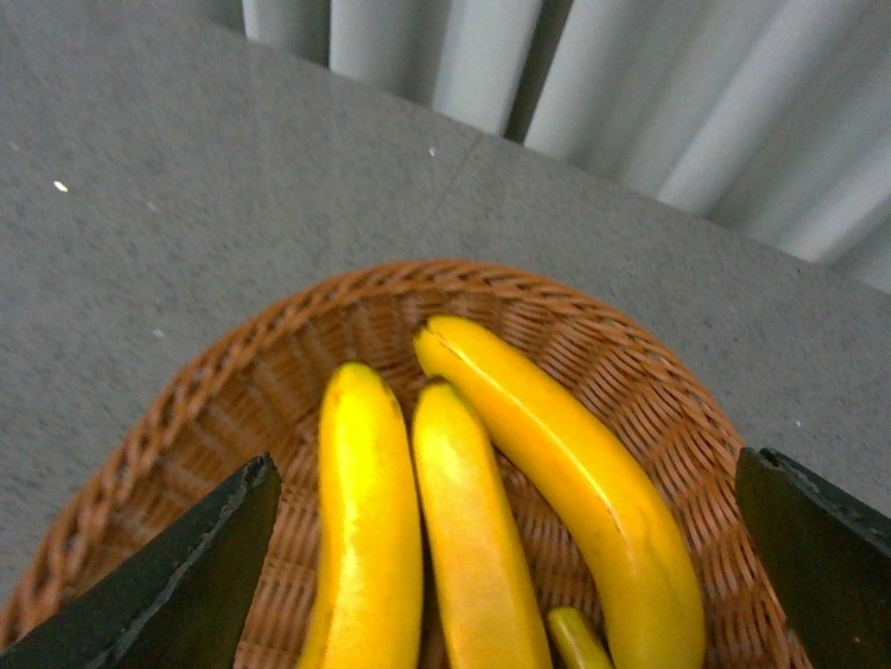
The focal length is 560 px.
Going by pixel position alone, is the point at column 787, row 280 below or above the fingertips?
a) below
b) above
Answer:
b
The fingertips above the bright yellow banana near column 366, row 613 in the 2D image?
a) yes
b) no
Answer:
a
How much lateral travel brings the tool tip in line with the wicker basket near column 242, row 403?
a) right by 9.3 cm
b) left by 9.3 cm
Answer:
b
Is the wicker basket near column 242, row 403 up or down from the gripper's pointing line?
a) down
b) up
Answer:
a
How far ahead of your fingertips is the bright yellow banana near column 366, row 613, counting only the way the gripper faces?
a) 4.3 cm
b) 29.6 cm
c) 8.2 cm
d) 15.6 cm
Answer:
a
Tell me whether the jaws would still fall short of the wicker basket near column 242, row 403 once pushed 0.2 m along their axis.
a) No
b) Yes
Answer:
a
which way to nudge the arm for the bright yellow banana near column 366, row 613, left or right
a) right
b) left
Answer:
b
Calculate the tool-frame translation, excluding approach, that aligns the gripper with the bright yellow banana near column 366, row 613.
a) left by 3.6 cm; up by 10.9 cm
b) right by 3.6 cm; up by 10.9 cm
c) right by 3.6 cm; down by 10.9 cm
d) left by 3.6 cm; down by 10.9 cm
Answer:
d
